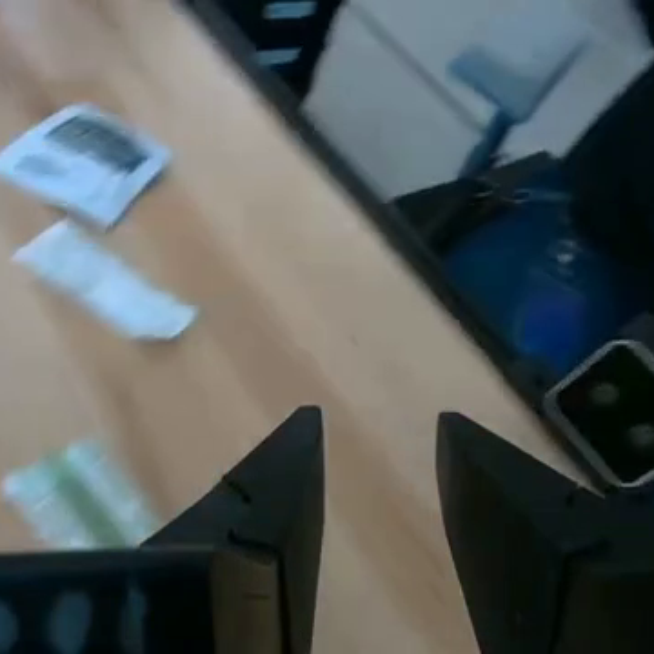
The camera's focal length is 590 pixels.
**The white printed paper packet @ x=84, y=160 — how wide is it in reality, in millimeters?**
50 millimeters.

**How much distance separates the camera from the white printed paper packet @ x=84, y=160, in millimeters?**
227 millimeters.

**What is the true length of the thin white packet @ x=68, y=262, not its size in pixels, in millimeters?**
60 millimeters.

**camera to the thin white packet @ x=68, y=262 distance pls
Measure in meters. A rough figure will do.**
0.20 meters.

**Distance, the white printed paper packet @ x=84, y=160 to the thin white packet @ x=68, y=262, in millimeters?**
52 millimeters.

